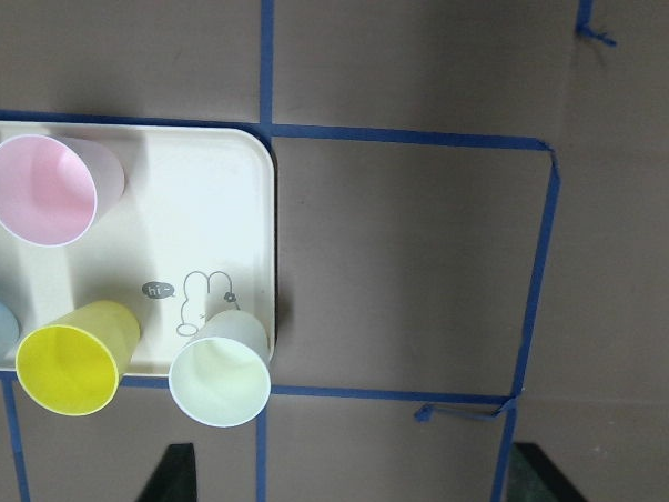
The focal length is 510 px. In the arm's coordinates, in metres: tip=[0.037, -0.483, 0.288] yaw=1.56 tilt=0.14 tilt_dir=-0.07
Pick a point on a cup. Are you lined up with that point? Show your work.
Cup: at (71, 361)
Going straight down, the gripper lands at: (335, 249)
Error right in the image: about -0.224 m
Error up in the image: about -0.084 m
Image right, in the arm's axes = (cos(yaw), sin(yaw)) = (cos(1.56), sin(1.56)) = (0.011, 1.000)
Image up, in the arm's axes = (-sin(yaw), cos(yaw)) = (-1.000, 0.011)
Move = error right * image right + error up * image up = -0.224 * (0.011, 1.000) + (-0.084) * (-1.000, 0.011) = (0.082, -0.225) m
Target = tip + move = (0.037, -0.483) + (0.082, -0.225) = (0.119, -0.708) m
Distance to move = sqrt(0.082^2 + (-0.225)^2) = 0.239 m
Lined up (within 0.02 m)? 0.239 >= 0.02, so no
